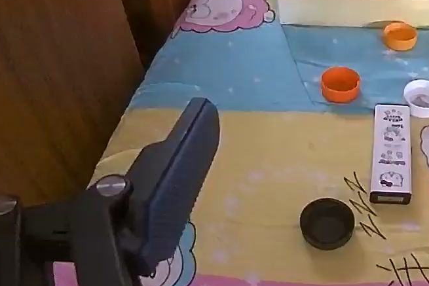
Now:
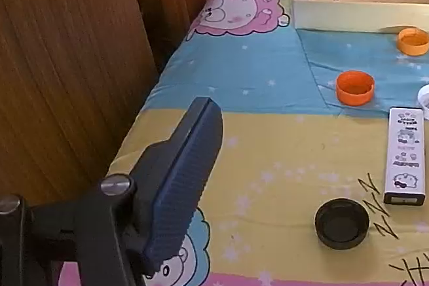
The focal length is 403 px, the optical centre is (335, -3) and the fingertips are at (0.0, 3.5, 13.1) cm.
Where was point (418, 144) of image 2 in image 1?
[404, 141]
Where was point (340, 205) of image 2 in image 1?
[326, 205]
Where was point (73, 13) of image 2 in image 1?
[57, 13]
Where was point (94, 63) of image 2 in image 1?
[80, 63]
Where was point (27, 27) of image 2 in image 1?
[12, 29]
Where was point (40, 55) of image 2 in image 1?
[25, 57]
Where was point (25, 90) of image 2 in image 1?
[11, 92]
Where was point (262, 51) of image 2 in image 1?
[248, 48]
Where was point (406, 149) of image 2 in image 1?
[392, 147]
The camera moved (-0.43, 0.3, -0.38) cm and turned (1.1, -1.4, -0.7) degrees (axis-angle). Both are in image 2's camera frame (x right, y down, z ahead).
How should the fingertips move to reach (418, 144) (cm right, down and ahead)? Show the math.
Same point in image 1: (404, 141)
Lens distortion: too large to triangulate
Estimated depth ≈ 25.1 cm
Right of the camera ≈ 5.5 cm
Down from the camera ≈ 9.7 cm
Offset = (right, down, depth) − fingertips = (5.5, 9.7, 25.1) − (0.0, 3.5, 13.1) = (5.5, 6.2, 12.0) cm
Between the fingers? no
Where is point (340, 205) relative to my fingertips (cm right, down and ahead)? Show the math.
Same point in image 1: (326, 205)
Lens distortion: noticeable, but triangulation still works here
Without the rotation = (326, 205) rotated by (-1.1, 1.4, 0.7) degrees = (333, 215)
Disparity in y = 215 − 205 = 10 px
Pixels from centre = 215 − (-3) = 218 px
Depth = (focal length × move down − pixels from centre × move ahead) / disparity = (403 × 0.3 − 218 × (-0.38)) / 10 = (120.9 − (-82.84)) / 10 = 203.74 / 10 = 20.4 cm
Right of the camera ≈ 0.3 cm
Down from the camera ≈ 11.7 cm
Offset = (right, down, depth) − fingertips = (0.3, 11.7, 20.4) − (0.0, 3.5, 13.1) = (0.3, 8.2, 7.3) cm
Between the fingers? no
